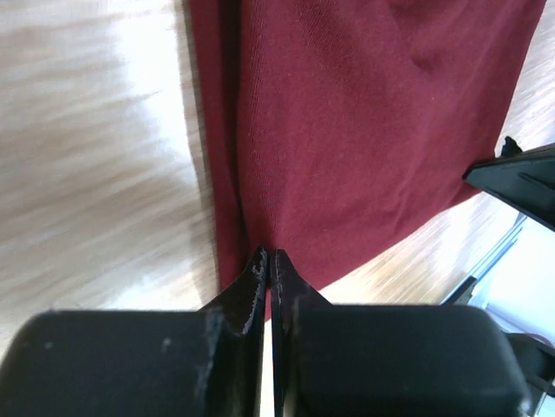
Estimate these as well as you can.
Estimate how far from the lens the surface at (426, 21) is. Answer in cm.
About 16.7 cm
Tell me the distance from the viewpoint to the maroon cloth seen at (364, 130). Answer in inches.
About 6.9 in
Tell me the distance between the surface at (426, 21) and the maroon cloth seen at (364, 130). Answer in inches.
About 2.4 in
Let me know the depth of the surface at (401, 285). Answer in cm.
About 35.1 cm
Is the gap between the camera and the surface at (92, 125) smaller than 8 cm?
No
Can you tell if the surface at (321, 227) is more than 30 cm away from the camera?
No
